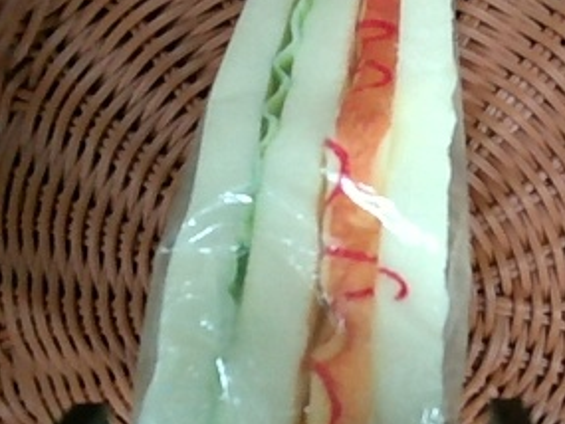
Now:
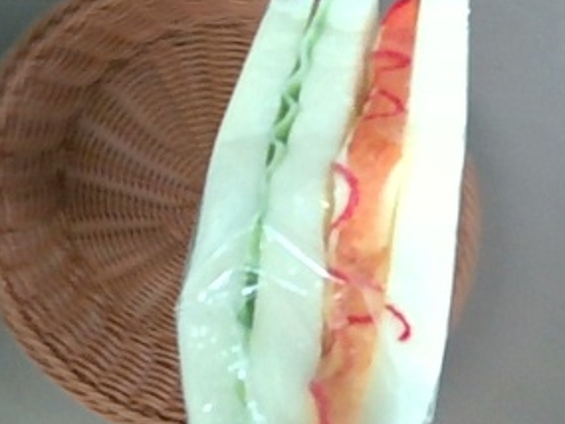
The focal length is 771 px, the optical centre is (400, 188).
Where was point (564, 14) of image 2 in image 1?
out of view
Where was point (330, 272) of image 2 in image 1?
moved
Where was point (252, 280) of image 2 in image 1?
moved
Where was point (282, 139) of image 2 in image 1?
moved
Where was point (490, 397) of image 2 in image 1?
out of view
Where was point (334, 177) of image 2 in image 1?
moved
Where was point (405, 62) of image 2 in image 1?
moved
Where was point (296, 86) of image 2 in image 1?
moved
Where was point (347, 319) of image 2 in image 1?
moved
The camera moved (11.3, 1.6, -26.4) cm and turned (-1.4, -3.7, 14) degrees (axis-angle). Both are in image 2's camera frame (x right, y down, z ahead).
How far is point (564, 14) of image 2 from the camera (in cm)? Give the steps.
Same point in image 1: out of view, so can't triangulate
Estimated depth: about 46.3 cm
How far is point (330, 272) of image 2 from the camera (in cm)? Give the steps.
Same point in image 1: it moved, so can't triangulate
Estimated depth: about 14.0 cm
